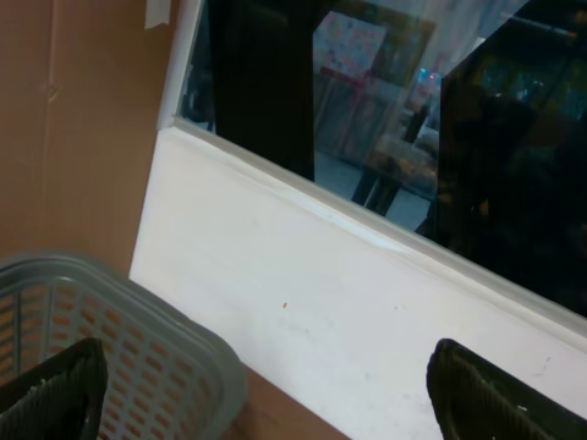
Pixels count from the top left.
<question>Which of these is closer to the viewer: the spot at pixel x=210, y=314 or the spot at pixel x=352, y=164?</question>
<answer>the spot at pixel x=352, y=164</answer>
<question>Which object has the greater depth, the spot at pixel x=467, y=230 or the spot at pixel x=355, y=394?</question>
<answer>the spot at pixel x=355, y=394</answer>
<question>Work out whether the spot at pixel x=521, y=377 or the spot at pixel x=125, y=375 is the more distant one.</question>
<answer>the spot at pixel x=521, y=377</answer>
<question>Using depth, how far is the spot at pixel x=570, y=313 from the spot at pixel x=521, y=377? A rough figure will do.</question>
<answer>roughly 11 cm</answer>
